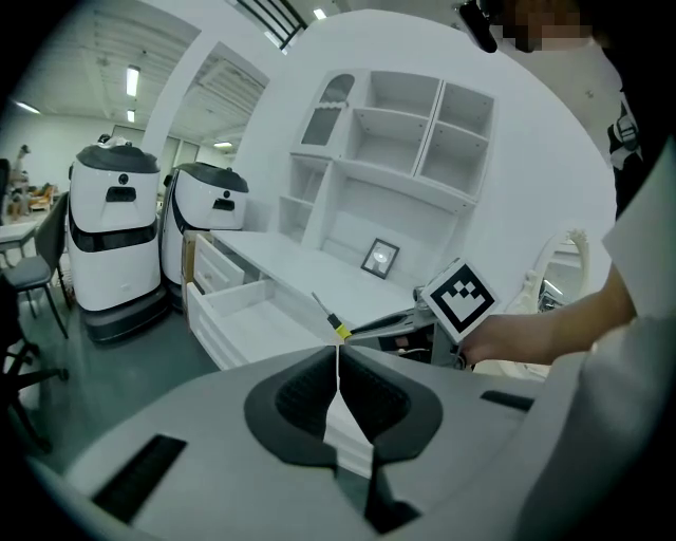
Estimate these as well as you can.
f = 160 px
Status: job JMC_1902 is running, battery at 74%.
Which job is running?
The running job is JMC_1902.
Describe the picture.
A fisheye view shows a white desk with shelves and an open drawer, two white-and-black robots to the left, and a person's arm on the right near a gripper with a black-and-white marker.
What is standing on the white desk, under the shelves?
A small dark-framed picture
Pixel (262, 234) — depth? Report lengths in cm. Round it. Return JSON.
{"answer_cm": 92}
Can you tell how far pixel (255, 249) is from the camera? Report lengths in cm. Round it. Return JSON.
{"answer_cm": 63}
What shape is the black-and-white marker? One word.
Square
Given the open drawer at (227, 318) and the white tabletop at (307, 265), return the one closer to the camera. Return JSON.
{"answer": "open drawer"}
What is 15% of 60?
It is 9
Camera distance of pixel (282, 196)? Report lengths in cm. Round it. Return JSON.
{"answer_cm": 90}
